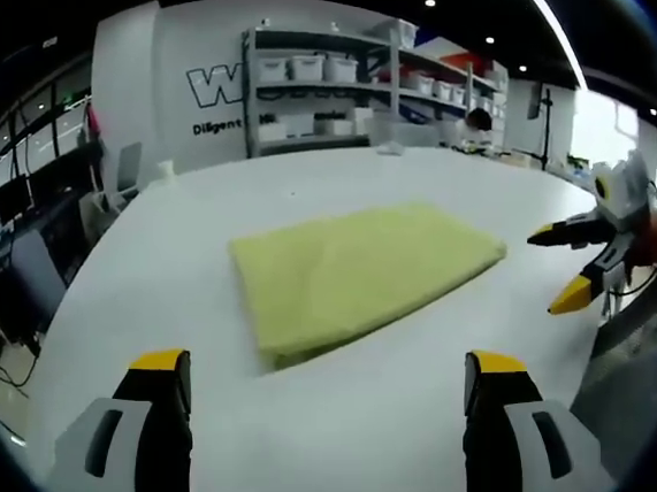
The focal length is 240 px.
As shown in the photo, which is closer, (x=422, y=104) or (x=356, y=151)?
(x=356, y=151)

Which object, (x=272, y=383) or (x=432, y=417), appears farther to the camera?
(x=272, y=383)

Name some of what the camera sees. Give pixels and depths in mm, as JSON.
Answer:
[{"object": "white matte worktop", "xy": [186, 259], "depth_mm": 313}]

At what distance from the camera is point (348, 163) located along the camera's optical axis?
0.819 meters

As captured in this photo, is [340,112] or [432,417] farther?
[340,112]

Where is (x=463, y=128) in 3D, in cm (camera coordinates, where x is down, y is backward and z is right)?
(-108.4, -180.8, 123.5)

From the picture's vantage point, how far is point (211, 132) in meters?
2.171

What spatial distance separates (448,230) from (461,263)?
9.3 cm

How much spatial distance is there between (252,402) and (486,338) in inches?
8.42

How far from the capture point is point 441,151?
1.289 m

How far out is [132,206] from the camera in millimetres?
563

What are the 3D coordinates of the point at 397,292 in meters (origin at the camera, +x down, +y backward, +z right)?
(0.048, -0.244, 0.072)

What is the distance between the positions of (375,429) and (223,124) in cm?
275.4

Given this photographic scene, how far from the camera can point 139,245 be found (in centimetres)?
35.3

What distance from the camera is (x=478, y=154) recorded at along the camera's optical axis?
1289 mm

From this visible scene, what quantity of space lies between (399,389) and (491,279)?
200 mm

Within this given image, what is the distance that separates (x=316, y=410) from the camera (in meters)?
0.145

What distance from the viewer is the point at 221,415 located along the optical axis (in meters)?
0.135
